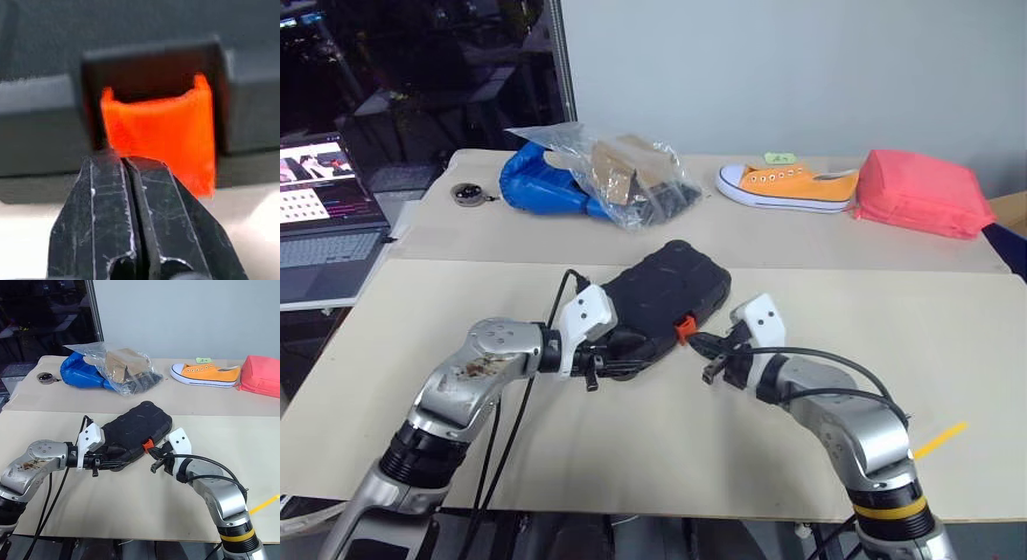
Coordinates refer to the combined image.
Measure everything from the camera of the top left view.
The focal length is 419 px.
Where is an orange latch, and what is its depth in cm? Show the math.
Location: (160, 131)
Edges: (112, 149), (214, 133)
Apparent size = √((214 - 112)² + (149 - 133)²) = 103 px
Real size ≈ 2.7 cm
Distance = focal length × real size / apparent size = 419 × 2.7 / 103 = 11.0 cm
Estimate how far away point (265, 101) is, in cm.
10.3
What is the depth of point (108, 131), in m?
0.109
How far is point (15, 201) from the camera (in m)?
0.145
